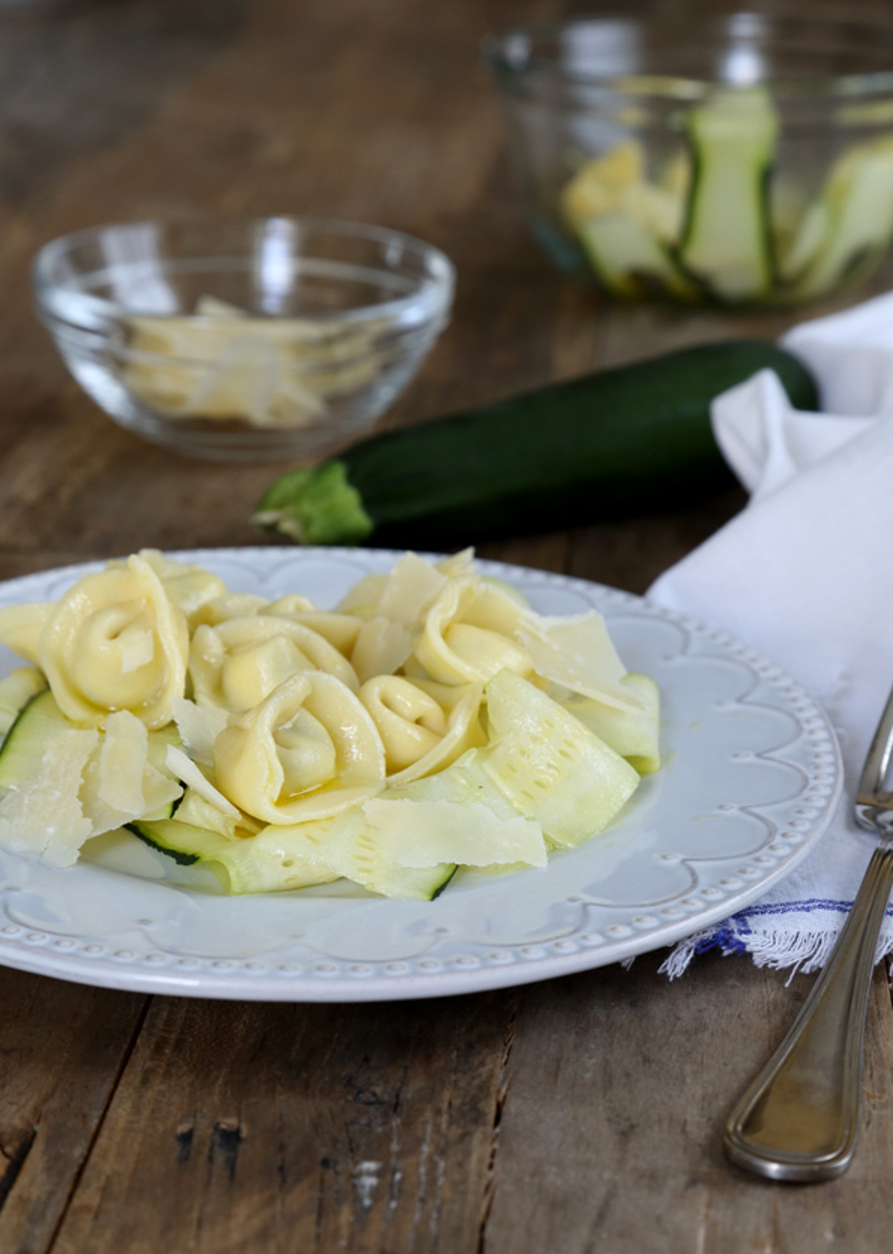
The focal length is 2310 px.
What's the actual width across the cheese filled tortellini located at (x=116, y=647)? (in centimeters) About 4.0 cm.
What's the actual width across the whole zucchini located at (x=533, y=458)? (in centimeters) About 4.1 cm.
What's the physical length of the whole zucchini located at (x=533, y=458)? (in centimeters) About 17.3 cm.
For this photo, is the whole zucchini located at (x=533, y=458) or the cheese filled tortellini located at (x=116, y=647) closer to the camera? The cheese filled tortellini.
I want to know how far the glass bowl located at (x=245, y=329) is from the camera. (in centimeters) About 72.8 cm.
